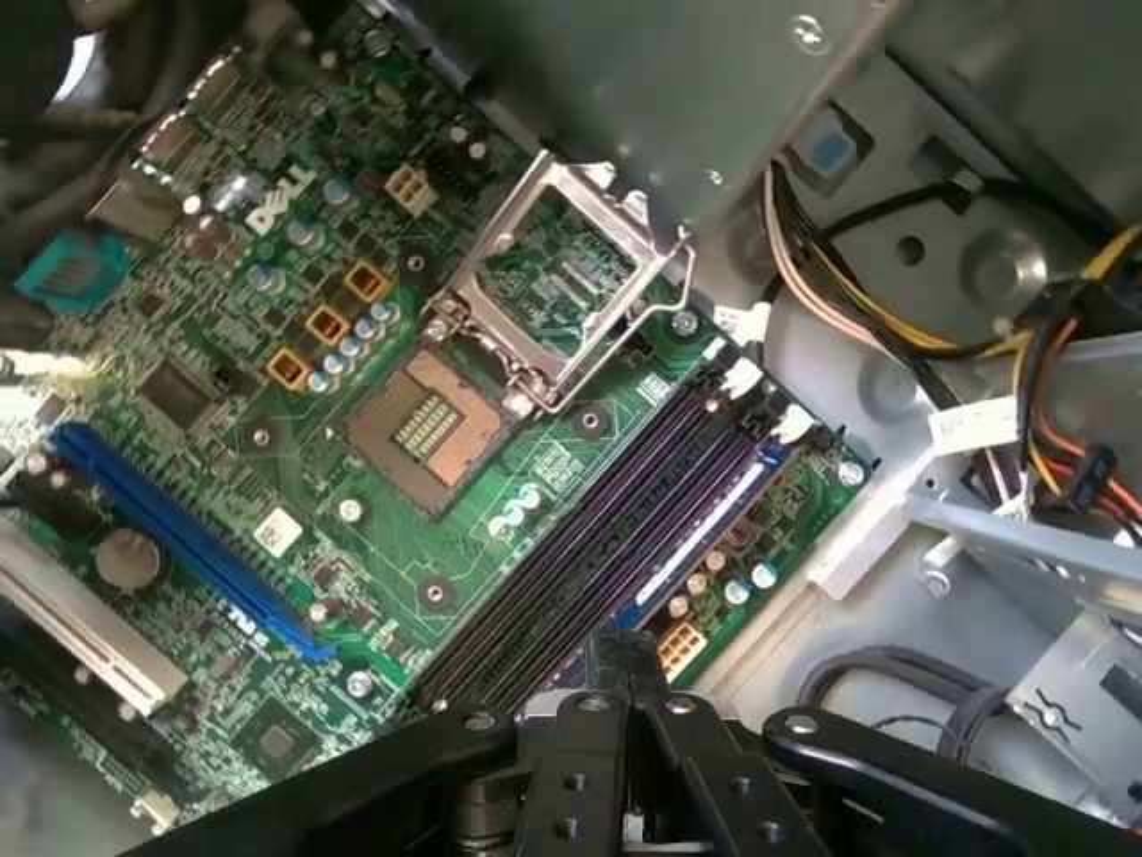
Input: Is the chip socket located at (425, 429) more than 8 centimetres wide? Answer yes or no.
Output: No.
Input: From the chip socket located at (425, 429) to the motherboard located at (295, 525): what is the 3D move in camera-relative left/right, up/down and forward/back? Roughly is fine.
Output: Left 4 centimetres, down 3 centimetres and forward 0 centimetres.
